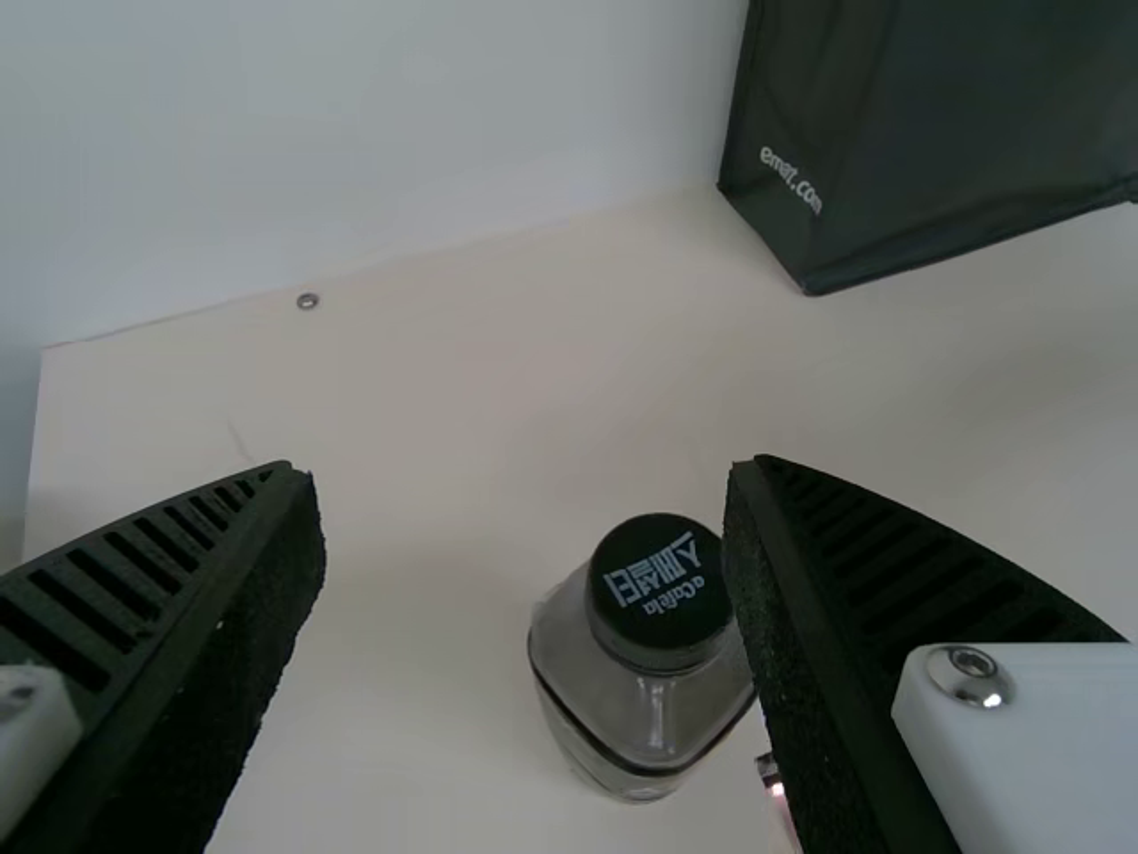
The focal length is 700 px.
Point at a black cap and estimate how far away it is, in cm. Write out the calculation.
Position in the image: (658, 605)
Edge pixels: (659, 515), (659, 671)
Span in the image = 671 - 515 = 156 px
Actual span ≈ 4.0 cm
Depth = focal length · actual span / span in the image = 700 · 4.0 / 156 = 17.9 cm
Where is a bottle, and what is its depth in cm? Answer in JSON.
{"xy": [637, 659], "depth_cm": 17.2}
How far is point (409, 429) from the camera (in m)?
0.408
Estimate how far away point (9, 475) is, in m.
0.516
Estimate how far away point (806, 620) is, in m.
0.083
